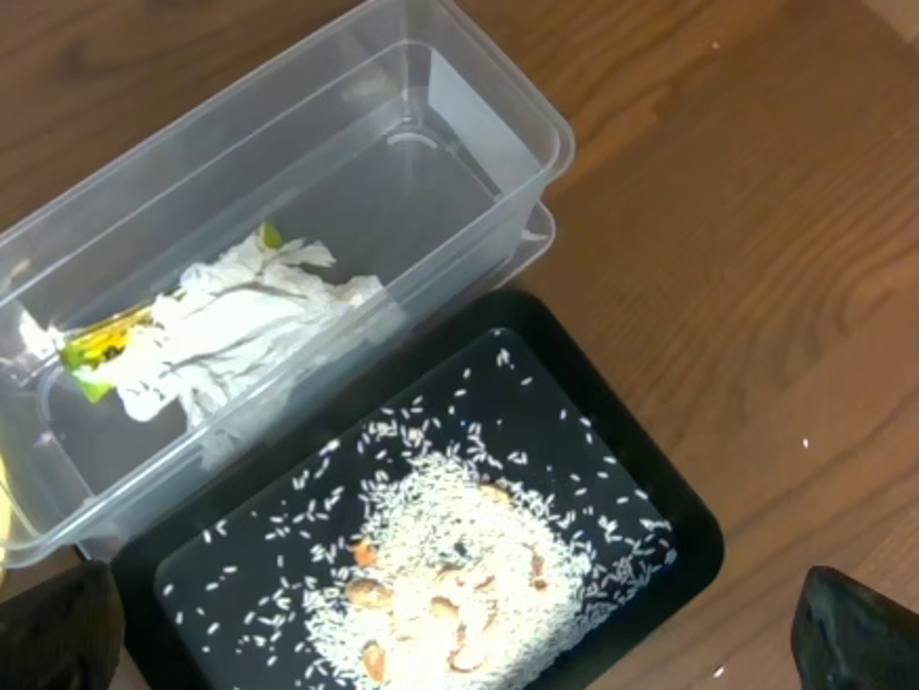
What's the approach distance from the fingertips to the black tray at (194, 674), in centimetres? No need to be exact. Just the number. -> 19
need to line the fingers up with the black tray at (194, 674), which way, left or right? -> left
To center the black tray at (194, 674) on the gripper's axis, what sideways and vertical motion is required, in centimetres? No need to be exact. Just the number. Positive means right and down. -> (-14, 22)
